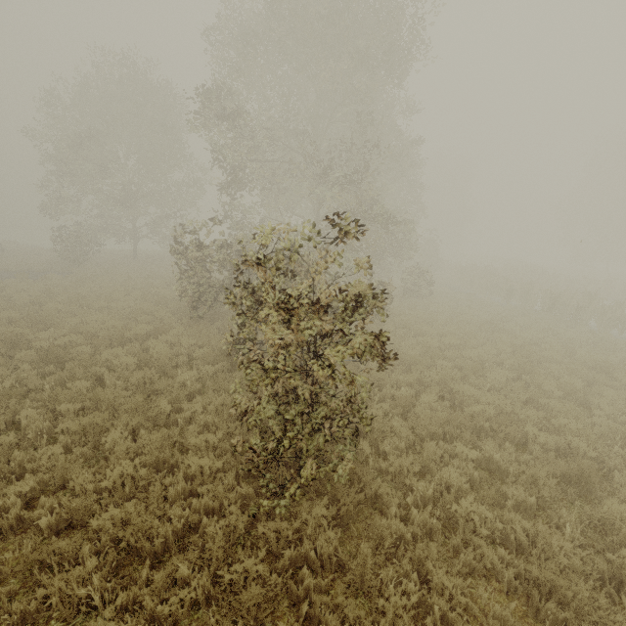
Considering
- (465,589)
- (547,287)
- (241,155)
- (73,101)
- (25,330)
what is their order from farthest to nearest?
(547,287) > (73,101) > (241,155) > (25,330) > (465,589)

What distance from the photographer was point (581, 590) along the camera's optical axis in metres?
3.66

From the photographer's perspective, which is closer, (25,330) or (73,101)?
(25,330)

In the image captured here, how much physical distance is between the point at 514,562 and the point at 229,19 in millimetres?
24088

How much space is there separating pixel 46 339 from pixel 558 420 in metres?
14.4

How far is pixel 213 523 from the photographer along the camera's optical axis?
3910 mm

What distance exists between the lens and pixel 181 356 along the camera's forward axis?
931cm

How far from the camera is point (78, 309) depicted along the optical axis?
1338 cm

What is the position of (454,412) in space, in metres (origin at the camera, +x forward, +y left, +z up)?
(8.11, -3.66, -2.57)

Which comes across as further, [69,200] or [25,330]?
[69,200]

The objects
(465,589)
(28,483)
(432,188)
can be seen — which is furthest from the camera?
(432,188)

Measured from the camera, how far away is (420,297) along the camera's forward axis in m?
20.1

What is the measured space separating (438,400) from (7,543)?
882 cm

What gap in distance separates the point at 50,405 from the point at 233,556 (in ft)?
17.6

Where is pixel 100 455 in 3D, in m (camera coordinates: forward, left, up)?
(5.89, 4.01, -2.68)

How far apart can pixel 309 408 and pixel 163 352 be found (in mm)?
6190

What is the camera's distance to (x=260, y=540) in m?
4.23

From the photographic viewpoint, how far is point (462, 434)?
642cm

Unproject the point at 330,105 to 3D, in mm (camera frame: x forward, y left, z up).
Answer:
(18672, -1021, 12399)

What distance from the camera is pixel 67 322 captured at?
12.0 metres

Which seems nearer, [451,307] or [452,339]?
[452,339]

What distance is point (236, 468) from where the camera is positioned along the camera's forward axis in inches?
226

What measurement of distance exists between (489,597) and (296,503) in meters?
2.82
